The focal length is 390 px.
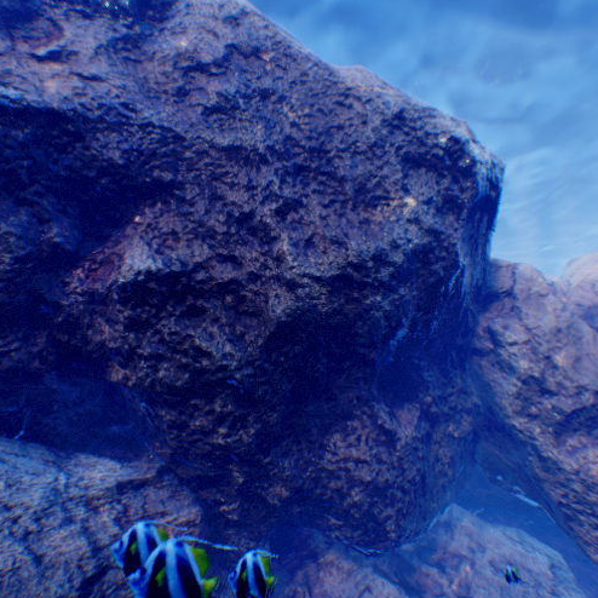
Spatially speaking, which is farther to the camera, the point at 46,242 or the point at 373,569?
the point at 373,569

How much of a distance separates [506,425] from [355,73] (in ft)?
15.2

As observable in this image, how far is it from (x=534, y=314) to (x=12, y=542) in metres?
5.95

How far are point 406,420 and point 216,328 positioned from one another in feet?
9.47

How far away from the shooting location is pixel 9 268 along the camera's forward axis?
2.94 meters

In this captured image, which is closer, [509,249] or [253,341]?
[253,341]

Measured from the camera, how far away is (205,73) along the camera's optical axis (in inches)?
148

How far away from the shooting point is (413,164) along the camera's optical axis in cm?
406

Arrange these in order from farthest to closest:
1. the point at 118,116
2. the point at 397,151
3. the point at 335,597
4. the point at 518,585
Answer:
the point at 518,585, the point at 335,597, the point at 397,151, the point at 118,116

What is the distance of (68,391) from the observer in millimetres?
3884

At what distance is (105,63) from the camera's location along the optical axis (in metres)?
3.57

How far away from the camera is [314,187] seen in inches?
150

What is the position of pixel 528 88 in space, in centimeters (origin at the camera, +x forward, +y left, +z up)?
(1227, -683, 634)

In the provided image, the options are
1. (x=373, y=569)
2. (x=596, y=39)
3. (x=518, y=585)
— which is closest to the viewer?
(x=373, y=569)

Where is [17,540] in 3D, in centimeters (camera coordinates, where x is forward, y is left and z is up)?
(276, 212, -181)

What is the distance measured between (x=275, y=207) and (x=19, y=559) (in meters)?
3.45

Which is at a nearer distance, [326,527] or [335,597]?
[326,527]

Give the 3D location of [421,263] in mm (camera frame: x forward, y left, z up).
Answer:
(4050, -1222, 367)

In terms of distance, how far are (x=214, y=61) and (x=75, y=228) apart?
7.06 feet

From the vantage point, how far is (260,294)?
3.49m

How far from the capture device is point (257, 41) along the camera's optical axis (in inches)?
157

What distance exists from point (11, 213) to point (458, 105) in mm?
13468

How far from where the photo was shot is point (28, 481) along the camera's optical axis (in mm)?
3116
